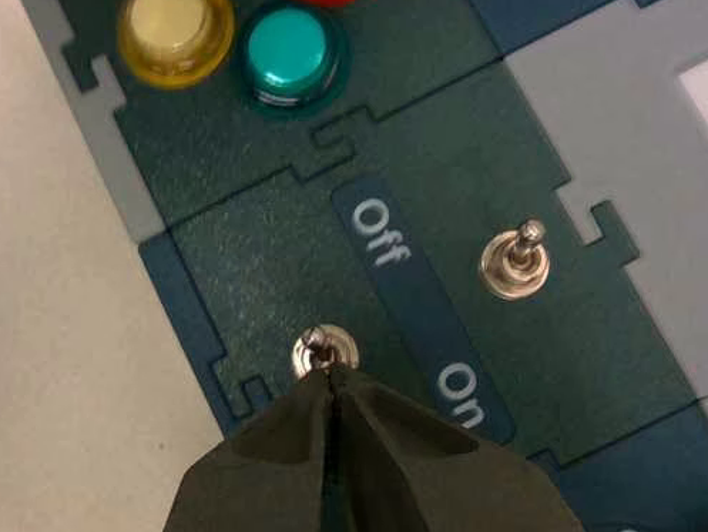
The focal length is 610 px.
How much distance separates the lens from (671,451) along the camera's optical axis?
15.2 cm

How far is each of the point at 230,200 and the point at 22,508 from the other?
17.1 centimetres

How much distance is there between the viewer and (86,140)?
6.35 inches

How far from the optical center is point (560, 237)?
0.519 feet

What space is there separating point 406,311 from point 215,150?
0.066m

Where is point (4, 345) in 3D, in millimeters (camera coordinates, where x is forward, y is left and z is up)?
(239, 146, -33)

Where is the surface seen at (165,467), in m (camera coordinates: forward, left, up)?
(0.233, 0.075, -0.080)

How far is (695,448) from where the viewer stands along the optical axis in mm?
152

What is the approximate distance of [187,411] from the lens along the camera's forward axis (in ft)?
0.774

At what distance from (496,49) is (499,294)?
64mm

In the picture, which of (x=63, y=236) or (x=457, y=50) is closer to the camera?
(x=457, y=50)

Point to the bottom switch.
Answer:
[324,351]

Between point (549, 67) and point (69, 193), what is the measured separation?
0.629 feet

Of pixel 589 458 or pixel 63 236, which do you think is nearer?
pixel 589 458

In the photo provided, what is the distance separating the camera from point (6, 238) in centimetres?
24.5

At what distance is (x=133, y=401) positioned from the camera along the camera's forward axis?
237 millimetres

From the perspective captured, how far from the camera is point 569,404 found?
0.502 feet
